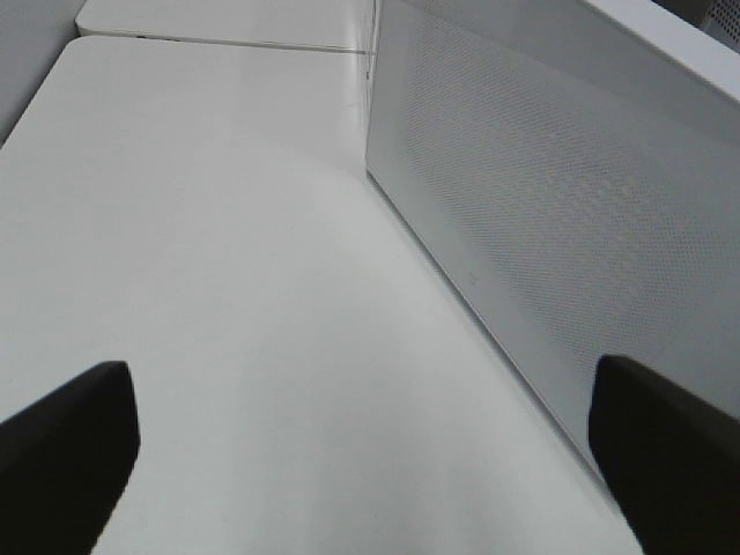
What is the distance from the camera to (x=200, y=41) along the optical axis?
67.5cm

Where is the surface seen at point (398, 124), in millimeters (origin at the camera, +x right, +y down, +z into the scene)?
(24, -102, 454)

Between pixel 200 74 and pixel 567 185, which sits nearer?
pixel 567 185

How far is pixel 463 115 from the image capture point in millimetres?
370

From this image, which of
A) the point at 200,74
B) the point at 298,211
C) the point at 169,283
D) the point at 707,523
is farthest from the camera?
the point at 200,74

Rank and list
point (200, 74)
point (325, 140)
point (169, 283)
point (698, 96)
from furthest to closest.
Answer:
point (200, 74) > point (325, 140) > point (169, 283) > point (698, 96)

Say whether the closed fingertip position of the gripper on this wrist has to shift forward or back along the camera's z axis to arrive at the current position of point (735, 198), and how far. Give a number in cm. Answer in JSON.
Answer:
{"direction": "forward", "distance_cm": 10.2}

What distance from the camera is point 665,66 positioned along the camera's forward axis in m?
0.233

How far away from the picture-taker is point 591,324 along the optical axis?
319 millimetres

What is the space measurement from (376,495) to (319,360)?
98mm

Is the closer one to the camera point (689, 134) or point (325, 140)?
point (689, 134)

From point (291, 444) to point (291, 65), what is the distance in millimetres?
445

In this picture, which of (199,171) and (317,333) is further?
(199,171)

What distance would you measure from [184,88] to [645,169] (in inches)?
19.46

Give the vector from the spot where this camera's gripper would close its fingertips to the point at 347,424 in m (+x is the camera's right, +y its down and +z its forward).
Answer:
(-0.013, 0.079, 0.247)

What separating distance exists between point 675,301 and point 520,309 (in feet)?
0.403

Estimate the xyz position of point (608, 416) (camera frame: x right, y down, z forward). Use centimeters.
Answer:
(4.8, 3.3, 11.4)

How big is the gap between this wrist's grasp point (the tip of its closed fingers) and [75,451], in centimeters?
5.5

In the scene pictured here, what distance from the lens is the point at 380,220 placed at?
1.618 feet

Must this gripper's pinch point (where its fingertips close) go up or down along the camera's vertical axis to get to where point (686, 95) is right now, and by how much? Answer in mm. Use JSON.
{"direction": "up", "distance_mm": 94}

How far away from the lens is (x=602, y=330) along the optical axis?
1.024 ft

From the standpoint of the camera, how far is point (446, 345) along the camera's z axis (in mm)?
412

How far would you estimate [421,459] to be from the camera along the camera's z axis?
0.355 metres

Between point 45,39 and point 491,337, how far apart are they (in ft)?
1.854

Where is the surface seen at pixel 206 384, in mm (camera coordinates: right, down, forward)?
(-107, 88, 381)

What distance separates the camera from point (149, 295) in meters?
0.428

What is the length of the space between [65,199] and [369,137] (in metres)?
0.266
